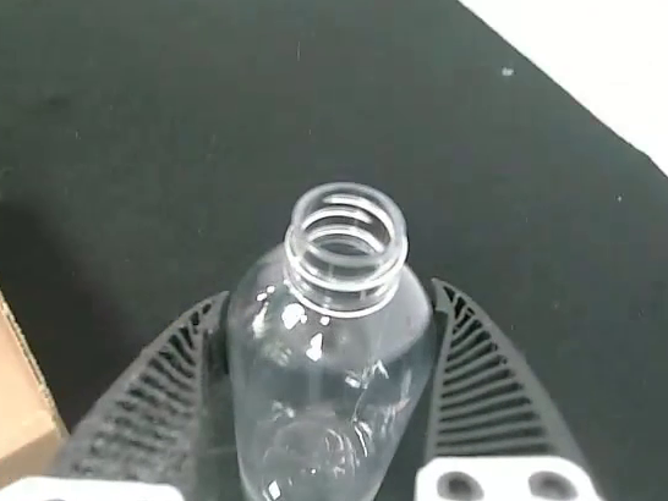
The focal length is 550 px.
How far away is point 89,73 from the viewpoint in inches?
12.64

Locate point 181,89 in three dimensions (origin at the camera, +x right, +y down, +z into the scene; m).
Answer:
(-0.090, -0.096, 0.327)

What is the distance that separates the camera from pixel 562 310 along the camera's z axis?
0.926 ft

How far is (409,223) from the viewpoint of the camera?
0.298 metres

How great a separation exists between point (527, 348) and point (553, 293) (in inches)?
1.53

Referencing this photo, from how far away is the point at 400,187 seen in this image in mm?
312

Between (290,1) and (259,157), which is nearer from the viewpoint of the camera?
(259,157)

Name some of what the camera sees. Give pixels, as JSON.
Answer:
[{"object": "open-necked clear bottle", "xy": [327, 378]}]

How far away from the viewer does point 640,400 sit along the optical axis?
0.261 m

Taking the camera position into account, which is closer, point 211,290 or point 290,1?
point 211,290

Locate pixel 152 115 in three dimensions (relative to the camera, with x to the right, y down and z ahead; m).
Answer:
(-0.103, -0.076, 0.311)

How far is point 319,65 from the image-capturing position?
362 millimetres

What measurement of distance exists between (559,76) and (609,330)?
218 mm

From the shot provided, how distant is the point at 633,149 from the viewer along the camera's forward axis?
1.203ft

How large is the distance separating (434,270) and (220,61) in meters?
0.190

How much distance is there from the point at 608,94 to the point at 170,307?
1.100 ft

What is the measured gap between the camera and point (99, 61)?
32.8 cm

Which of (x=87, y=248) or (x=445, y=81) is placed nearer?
(x=87, y=248)
